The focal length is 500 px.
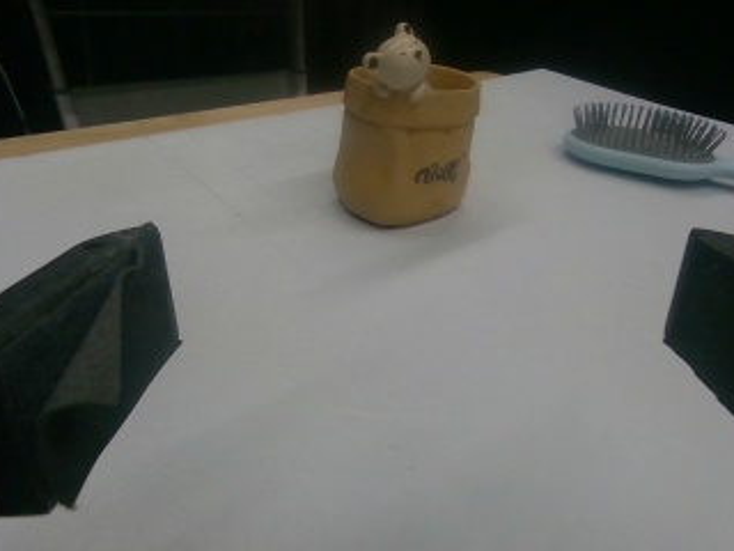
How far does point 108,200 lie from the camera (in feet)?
1.006

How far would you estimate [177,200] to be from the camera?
311 millimetres

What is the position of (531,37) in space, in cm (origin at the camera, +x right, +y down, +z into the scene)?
(41.4, -59.9, 122.7)

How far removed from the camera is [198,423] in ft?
0.580

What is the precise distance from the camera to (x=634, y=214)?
0.326 m

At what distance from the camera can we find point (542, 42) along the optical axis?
1.194m

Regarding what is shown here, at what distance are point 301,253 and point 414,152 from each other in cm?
8.1

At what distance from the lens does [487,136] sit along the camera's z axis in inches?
17.31

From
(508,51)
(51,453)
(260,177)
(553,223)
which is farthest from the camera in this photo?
(508,51)

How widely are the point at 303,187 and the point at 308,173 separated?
21mm

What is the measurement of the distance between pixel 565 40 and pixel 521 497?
4.034 feet

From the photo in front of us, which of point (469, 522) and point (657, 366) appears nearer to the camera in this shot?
point (469, 522)

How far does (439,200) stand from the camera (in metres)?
0.294

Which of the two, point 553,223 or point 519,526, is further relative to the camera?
point 553,223

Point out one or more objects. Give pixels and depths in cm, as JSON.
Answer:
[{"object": "light-blue hairbrush", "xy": [647, 143], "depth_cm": 38.0}]

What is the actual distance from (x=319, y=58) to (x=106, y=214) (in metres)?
1.758

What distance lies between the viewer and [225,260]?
10.25 inches

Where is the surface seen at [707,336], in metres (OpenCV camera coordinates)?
(0.055, 0.010, 0.077)
